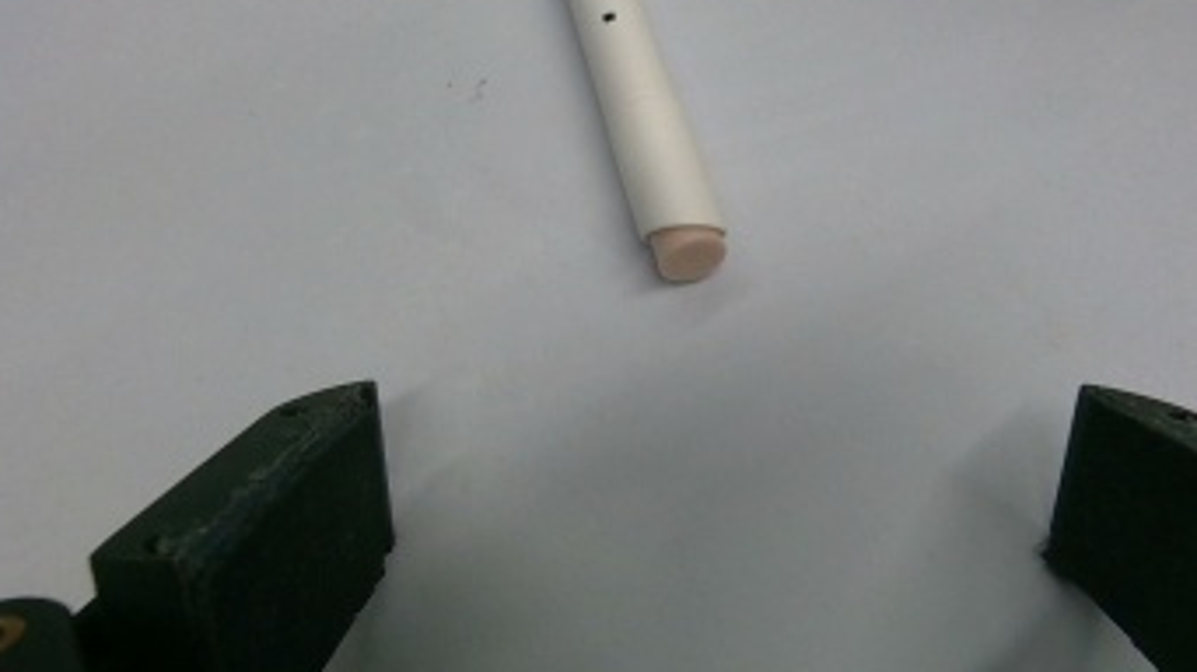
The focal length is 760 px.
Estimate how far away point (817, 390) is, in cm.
11.1
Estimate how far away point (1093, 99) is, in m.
0.137
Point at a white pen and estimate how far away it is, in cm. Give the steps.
Pixel: (663, 169)
Edge pixels: (608, 120), (675, 98)
Size in pixels = sqrt((675 - 608)^2 + (120 - 98)^2) = 71 px
True size: about 1.1 cm
Distance from the camera = focal length * true size / size in pixels = 760 * 1.1 / 71 = 11.8 cm
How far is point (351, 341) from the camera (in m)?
0.115
